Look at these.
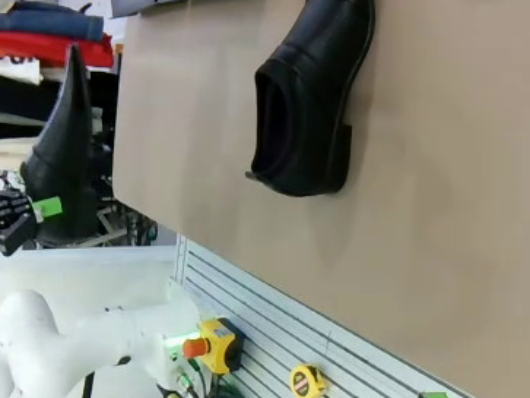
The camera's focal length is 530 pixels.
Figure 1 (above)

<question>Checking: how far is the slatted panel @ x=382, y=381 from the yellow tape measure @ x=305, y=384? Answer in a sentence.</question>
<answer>The estimated distance from the yellow tape measure @ x=305, y=384 to the slatted panel @ x=382, y=381 is 5.7in.</answer>
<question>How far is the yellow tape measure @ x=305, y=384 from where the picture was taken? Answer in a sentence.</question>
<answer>The estimated depth of the yellow tape measure @ x=305, y=384 from the camera is 30.6in.</answer>
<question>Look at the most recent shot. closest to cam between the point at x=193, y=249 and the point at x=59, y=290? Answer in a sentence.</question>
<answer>Between the point at x=59, y=290 and the point at x=193, y=249, the nearer to the camera turns out to be the point at x=193, y=249.</answer>
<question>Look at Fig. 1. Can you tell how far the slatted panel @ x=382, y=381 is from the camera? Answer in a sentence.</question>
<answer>The estimated depth of the slatted panel @ x=382, y=381 from the camera is 26.7in.</answer>
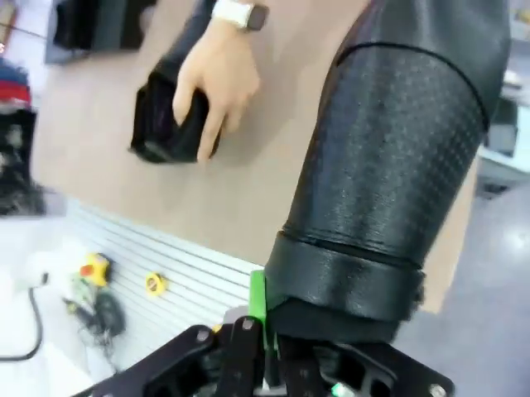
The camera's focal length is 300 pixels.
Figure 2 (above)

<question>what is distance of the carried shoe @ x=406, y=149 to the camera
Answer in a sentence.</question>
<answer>The camera is separated from the carried shoe @ x=406, y=149 by 3.7in.</answer>
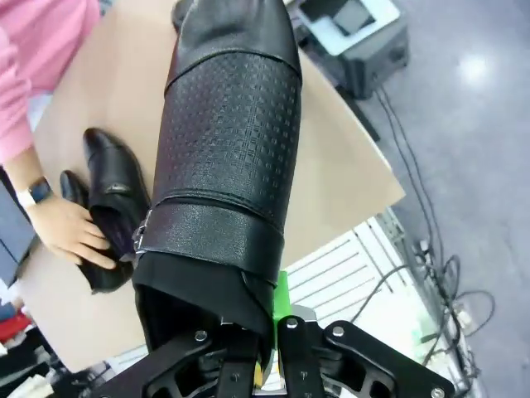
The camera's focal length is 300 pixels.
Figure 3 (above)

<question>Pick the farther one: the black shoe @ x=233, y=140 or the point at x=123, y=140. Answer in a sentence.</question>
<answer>Between the black shoe @ x=233, y=140 and the point at x=123, y=140, the more distant from the lens is the point at x=123, y=140.</answer>
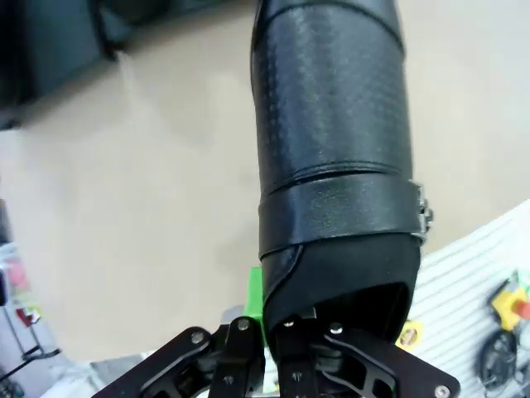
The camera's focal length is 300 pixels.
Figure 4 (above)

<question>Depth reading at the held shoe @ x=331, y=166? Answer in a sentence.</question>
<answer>The held shoe @ x=331, y=166 lies at roughly 4.1in from the camera.</answer>
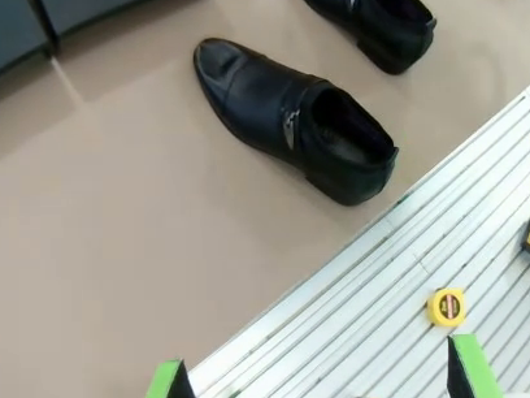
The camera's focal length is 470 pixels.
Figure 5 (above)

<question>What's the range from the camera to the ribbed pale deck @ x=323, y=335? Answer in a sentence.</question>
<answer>Measured from the camera, the ribbed pale deck @ x=323, y=335 is 25.2in away.</answer>
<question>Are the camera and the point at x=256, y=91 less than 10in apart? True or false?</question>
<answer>false</answer>
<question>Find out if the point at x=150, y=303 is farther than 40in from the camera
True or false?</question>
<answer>false</answer>
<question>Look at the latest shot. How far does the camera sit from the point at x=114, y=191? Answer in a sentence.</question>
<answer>The z-distance from the camera to the point at x=114, y=191 is 19.6in.</answer>
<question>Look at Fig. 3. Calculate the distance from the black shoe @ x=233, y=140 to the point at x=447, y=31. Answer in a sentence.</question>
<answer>Going straight from the black shoe @ x=233, y=140 to the point at x=447, y=31 covers 55.1in.</answer>
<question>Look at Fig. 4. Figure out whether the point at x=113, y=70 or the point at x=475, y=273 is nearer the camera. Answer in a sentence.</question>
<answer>Between the point at x=475, y=273 and the point at x=113, y=70, the one closer to the camera is the point at x=113, y=70.</answer>
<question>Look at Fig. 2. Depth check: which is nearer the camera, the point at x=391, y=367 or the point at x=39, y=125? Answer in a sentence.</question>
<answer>Looking at the point at x=391, y=367 and the point at x=39, y=125, the camera sits closer to the point at x=391, y=367.</answer>
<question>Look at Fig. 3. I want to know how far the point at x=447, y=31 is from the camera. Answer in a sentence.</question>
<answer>The depth of the point at x=447, y=31 is 38.9in.</answer>
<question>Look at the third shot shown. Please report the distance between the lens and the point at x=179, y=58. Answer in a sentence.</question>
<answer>Relative to the camera, the point at x=179, y=58 sits at a depth of 5.6in.</answer>
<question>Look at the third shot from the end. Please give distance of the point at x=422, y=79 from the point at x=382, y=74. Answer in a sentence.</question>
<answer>The distance of the point at x=422, y=79 from the point at x=382, y=74 is about 8.8in.</answer>
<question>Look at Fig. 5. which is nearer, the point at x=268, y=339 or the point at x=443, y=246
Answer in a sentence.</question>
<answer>Of the two, the point at x=268, y=339 and the point at x=443, y=246, the one nearest the camera is the point at x=268, y=339.</answer>
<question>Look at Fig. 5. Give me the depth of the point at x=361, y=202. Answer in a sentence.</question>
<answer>In camera coordinates, the point at x=361, y=202 has a depth of 21.0in.</answer>
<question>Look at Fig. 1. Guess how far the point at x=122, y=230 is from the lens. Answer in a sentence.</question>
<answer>The camera sees the point at x=122, y=230 at a depth of 141.0in.</answer>
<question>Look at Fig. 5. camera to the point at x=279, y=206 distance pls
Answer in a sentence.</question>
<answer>The estimated depth of the point at x=279, y=206 from the camera is 21.1in.</answer>
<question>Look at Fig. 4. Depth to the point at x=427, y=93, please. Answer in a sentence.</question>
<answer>The point at x=427, y=93 has a depth from the camera of 14.0in.</answer>
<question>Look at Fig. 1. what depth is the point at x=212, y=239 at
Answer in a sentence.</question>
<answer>From the lens, the point at x=212, y=239 is about 30.6in away.</answer>
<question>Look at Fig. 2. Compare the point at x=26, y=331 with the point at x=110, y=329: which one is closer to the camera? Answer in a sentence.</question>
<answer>Between the point at x=26, y=331 and the point at x=110, y=329, the one closer to the camera is the point at x=110, y=329.</answer>
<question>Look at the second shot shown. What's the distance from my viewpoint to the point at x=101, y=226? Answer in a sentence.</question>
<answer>The image puts the point at x=101, y=226 at a depth of 33.6in.</answer>
